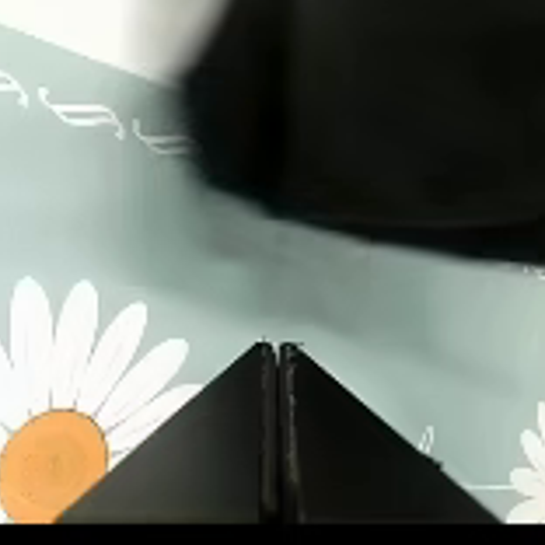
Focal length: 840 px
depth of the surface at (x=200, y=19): 30 cm
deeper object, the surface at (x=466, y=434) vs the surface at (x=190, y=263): the surface at (x=466, y=434)
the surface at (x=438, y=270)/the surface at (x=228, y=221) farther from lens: the surface at (x=438, y=270)
